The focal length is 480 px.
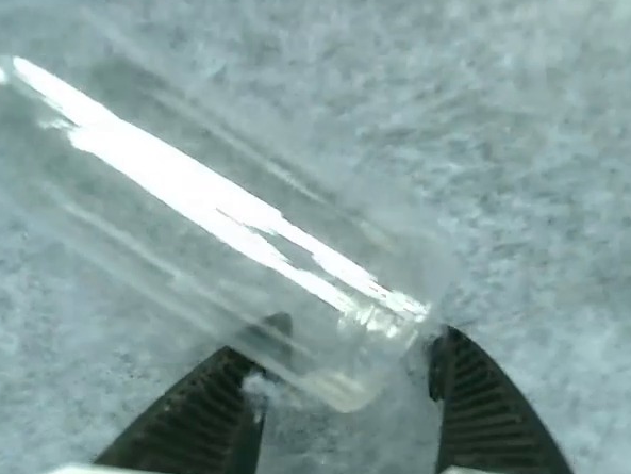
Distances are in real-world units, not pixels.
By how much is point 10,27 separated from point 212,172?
5.2 centimetres

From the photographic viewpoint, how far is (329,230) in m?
0.11

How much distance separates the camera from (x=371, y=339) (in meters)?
0.11

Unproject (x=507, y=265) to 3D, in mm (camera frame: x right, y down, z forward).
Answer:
(42, 6, 105)

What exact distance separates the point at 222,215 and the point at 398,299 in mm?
45

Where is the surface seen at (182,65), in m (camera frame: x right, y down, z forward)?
(-0.028, -0.036, 0.102)

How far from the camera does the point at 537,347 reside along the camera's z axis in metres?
0.11

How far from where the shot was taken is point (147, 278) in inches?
4.61

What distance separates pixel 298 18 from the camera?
0.10 m

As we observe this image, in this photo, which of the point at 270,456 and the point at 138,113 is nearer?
the point at 138,113

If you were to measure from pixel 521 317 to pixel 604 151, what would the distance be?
0.129 ft

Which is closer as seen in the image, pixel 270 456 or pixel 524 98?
pixel 524 98

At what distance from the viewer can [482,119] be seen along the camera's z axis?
0.10 meters

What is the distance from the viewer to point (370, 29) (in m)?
0.10

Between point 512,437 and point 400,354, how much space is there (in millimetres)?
34

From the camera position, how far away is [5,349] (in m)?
0.13

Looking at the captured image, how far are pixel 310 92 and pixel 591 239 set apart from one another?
67 mm

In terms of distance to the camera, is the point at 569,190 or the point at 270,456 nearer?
the point at 569,190

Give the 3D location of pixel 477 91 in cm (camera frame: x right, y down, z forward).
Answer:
(3.2, -2.9, 9.6)

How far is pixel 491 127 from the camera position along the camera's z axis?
0.10 m

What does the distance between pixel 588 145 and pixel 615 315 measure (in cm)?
3.9
